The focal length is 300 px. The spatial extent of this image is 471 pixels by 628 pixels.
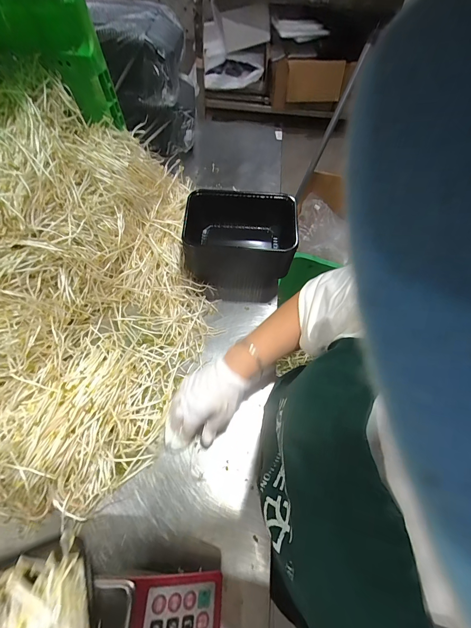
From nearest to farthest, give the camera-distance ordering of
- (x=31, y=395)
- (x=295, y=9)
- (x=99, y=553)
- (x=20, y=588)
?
(x=20, y=588)
(x=99, y=553)
(x=31, y=395)
(x=295, y=9)

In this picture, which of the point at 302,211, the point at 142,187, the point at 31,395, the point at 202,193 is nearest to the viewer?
the point at 31,395

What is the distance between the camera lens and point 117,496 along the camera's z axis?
408mm

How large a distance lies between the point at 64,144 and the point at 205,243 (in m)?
0.283

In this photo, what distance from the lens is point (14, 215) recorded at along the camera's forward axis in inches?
16.68

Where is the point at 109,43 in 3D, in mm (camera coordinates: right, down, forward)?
(-256, -551, 612)

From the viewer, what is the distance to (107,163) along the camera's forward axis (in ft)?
1.717

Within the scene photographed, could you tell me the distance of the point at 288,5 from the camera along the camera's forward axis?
6.752 feet

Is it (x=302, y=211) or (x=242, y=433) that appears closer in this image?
(x=242, y=433)

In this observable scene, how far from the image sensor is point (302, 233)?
3.865 feet

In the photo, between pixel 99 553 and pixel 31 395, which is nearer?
pixel 99 553

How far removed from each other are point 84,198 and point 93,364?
0.281m

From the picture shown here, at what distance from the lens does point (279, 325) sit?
0.413 metres

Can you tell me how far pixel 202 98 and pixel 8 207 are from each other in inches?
98.59

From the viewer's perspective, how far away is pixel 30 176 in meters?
0.449

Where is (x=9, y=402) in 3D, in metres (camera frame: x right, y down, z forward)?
(-0.309, 0.121, 0.412)

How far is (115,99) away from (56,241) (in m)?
0.282

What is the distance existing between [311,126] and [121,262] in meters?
2.543

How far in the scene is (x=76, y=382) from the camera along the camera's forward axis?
1.430 feet

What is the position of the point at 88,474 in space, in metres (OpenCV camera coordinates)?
(-0.201, 0.220, 0.412)

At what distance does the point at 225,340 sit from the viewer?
0.534m

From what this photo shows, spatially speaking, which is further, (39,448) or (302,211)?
(302,211)

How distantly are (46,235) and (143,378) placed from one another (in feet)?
0.882
